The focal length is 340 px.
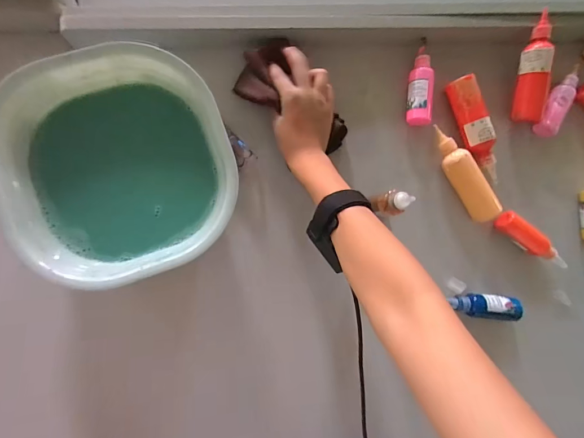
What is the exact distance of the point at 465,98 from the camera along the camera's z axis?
0.447m

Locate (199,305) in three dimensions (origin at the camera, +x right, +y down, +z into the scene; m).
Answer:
(-0.125, 0.117, 0.465)

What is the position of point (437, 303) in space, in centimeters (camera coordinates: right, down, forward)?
(11.1, 6.4, 25.7)

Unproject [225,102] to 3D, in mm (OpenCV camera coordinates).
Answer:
(-87, -153, 451)

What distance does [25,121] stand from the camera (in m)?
0.369

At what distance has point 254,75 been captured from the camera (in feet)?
1.387

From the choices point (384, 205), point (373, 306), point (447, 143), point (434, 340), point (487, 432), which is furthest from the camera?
point (447, 143)

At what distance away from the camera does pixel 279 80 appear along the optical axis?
41.1 cm

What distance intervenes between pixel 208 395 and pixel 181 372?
0.154 ft

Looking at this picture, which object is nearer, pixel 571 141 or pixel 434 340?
pixel 434 340

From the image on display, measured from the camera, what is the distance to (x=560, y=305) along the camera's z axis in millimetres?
488

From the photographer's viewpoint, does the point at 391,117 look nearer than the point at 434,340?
No

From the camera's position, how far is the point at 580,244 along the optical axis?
49.0 cm

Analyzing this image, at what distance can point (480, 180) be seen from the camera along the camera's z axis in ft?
1.462

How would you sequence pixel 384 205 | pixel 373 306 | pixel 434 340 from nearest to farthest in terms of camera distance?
pixel 434 340
pixel 373 306
pixel 384 205

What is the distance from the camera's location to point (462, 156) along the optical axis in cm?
44.1

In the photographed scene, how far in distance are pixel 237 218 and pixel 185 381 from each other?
22.8 cm

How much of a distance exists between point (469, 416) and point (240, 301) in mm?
334

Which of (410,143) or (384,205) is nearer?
(384,205)

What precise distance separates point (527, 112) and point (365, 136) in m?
0.224

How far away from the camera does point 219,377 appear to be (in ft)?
1.523

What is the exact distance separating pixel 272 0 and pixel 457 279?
0.574 meters

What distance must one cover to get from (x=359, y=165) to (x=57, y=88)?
370 millimetres
